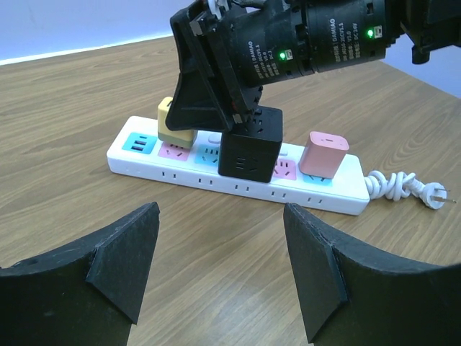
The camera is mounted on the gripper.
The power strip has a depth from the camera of 313 mm.
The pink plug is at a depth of 287 mm.
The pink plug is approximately 39 mm in width.
